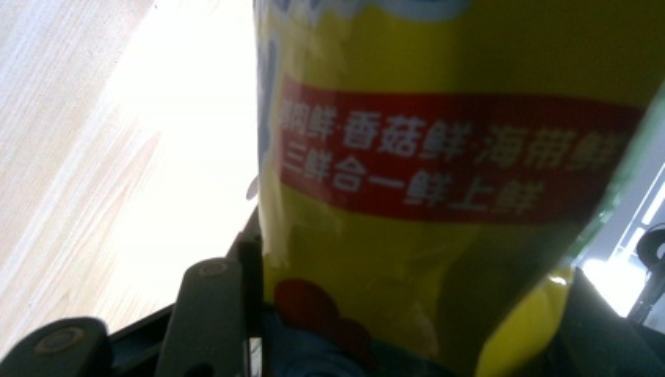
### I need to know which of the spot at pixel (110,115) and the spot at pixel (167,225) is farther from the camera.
the spot at pixel (167,225)

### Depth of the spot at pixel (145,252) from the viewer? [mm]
359 millimetres

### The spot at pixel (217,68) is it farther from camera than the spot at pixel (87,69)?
yes

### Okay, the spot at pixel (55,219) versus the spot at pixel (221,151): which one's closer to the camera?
the spot at pixel (55,219)

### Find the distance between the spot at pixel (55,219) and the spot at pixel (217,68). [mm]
170 millimetres

